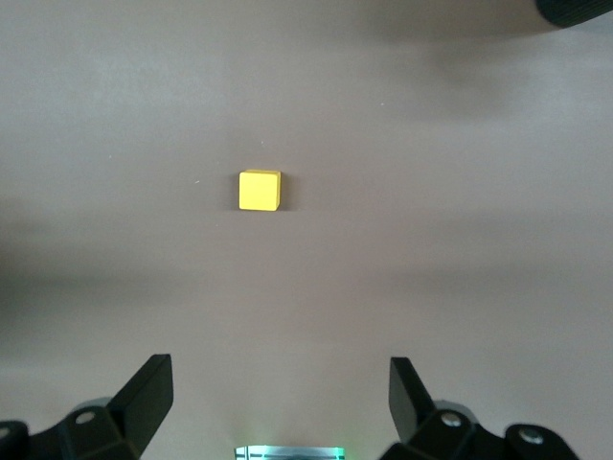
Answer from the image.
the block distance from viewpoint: 495 millimetres.
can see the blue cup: No.
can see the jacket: No.
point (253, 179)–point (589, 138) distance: 471 millimetres.
